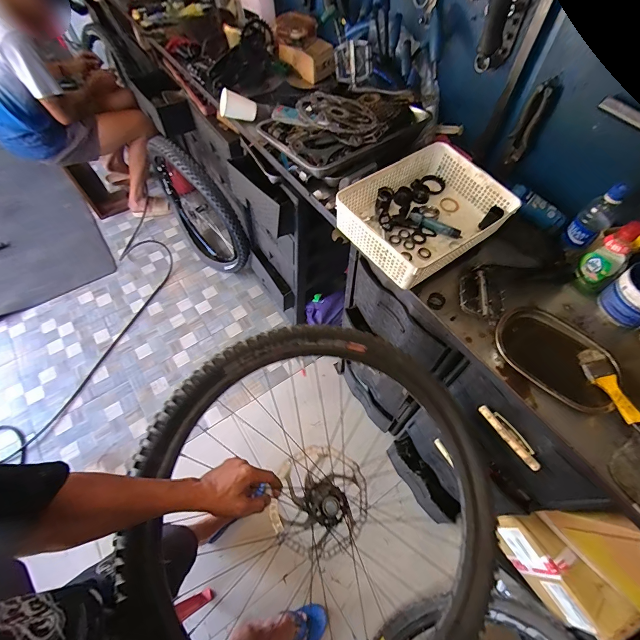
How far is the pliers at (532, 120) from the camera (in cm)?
74.0
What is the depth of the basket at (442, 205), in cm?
74.1
